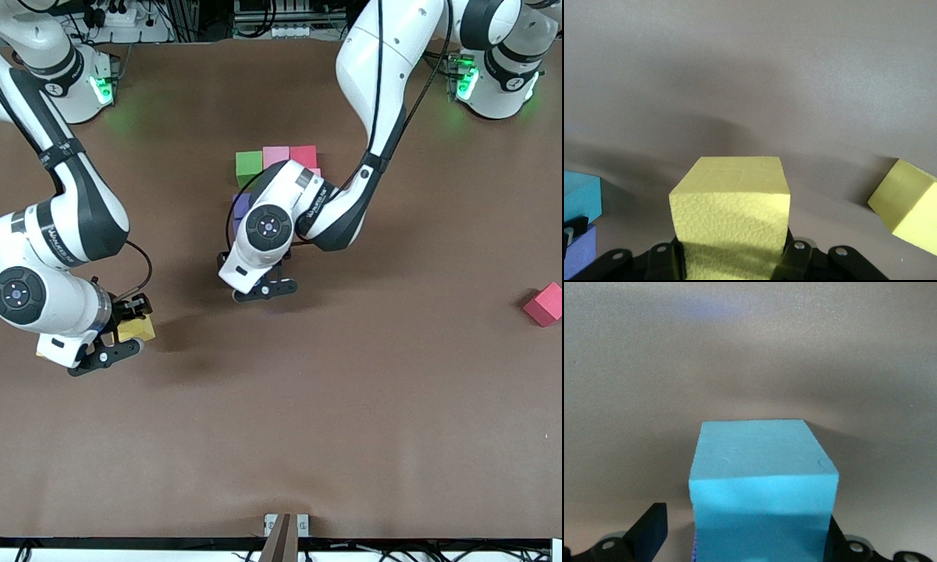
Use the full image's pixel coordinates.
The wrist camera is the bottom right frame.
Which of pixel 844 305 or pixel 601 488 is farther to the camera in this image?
pixel 601 488

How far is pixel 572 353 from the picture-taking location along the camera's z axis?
128 millimetres

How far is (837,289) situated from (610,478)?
0.560 feet

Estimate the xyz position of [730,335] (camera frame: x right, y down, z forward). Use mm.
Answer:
(-10, -45, 130)

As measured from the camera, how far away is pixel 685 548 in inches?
7.33

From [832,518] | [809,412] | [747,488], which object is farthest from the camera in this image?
[809,412]

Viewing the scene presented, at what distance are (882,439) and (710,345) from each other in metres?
0.122

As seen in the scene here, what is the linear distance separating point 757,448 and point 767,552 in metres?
0.049

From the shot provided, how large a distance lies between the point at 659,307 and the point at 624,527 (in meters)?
0.146

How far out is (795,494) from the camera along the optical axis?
0.105 m

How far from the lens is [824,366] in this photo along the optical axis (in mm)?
139

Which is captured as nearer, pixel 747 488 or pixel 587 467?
pixel 747 488

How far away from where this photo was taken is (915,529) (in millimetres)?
196

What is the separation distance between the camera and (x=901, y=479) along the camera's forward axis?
17.5 centimetres

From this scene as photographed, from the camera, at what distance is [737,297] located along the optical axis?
12.3 centimetres

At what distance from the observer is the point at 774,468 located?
0.106 meters

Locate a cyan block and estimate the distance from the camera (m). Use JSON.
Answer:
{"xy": [761, 492], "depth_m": 0.103}

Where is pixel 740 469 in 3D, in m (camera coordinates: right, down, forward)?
(-0.004, 0.020, 0.105)
